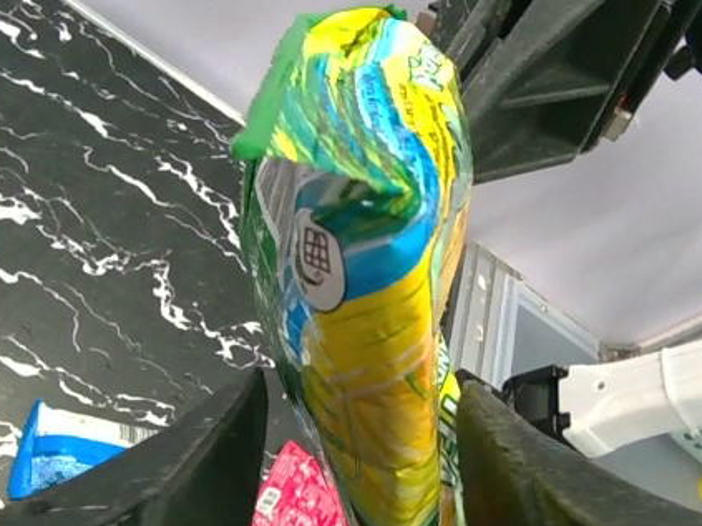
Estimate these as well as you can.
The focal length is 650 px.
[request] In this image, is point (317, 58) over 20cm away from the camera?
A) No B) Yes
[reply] A) No
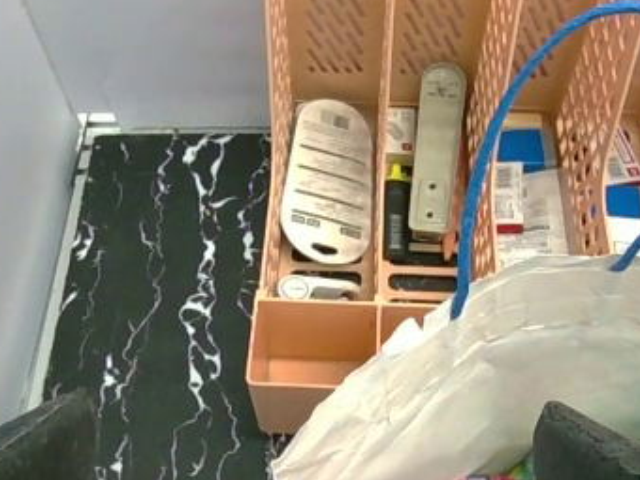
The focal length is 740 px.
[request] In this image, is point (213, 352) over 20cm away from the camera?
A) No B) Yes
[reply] B) Yes
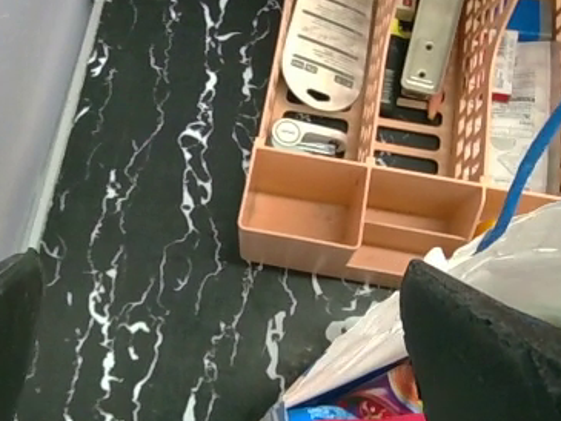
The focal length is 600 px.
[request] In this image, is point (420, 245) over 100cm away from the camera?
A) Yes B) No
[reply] B) No
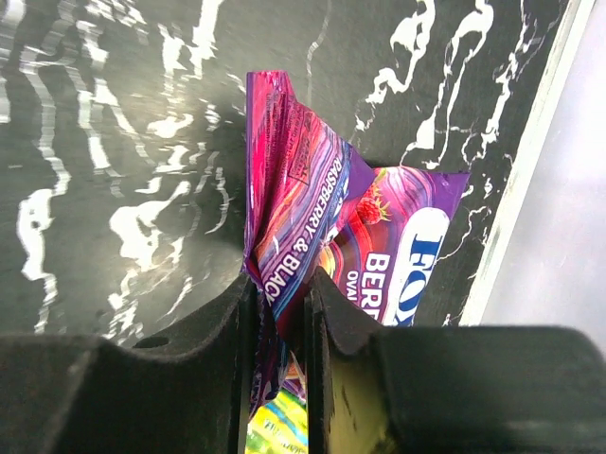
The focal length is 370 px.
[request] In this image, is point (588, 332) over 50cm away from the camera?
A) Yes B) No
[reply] B) No
